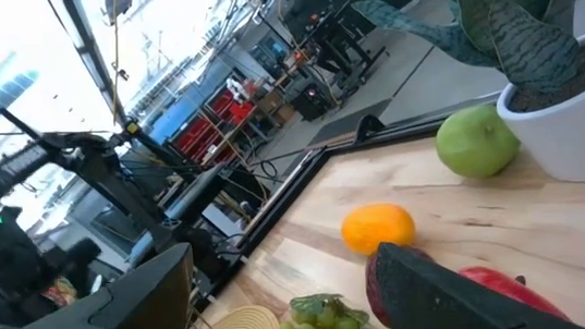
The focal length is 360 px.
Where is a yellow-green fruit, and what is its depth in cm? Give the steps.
Location: (478, 145)
Opposite edges: (454, 114), (495, 172)
Span in the image = √((495 - 454)² + (172 - 114)²) = 71 px
Real span ≈ 6.9 cm
Depth = focal length × real span / span in the image = 360 × 6.9 / 71 = 35.0 cm
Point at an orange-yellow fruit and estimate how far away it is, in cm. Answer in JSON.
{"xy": [378, 223], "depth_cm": 37.5}
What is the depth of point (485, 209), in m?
0.336
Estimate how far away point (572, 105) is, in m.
0.239
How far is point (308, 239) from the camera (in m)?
0.604
